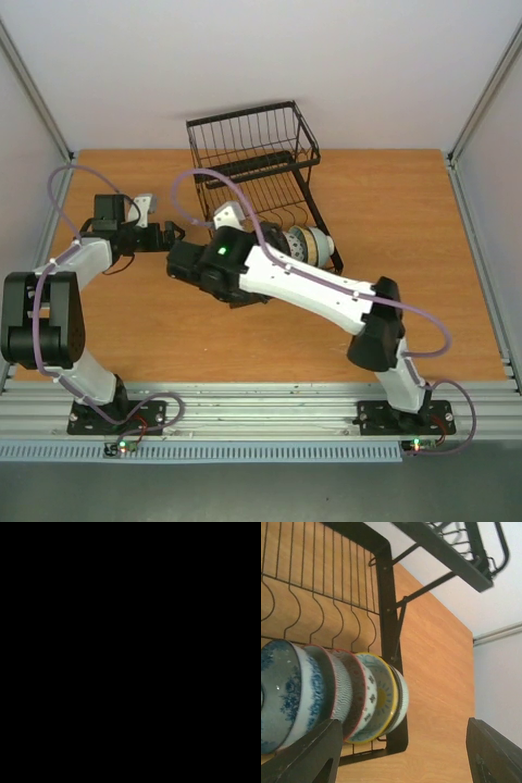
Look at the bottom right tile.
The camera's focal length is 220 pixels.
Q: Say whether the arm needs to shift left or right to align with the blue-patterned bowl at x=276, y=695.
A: left
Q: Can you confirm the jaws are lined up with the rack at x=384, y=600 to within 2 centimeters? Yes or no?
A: no
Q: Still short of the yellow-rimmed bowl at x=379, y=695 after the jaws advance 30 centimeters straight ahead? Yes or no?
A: no
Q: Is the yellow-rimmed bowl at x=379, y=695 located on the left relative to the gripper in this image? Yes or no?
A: yes
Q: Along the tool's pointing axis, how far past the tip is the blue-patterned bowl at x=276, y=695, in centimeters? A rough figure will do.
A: 14
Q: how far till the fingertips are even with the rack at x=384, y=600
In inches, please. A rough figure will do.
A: 14
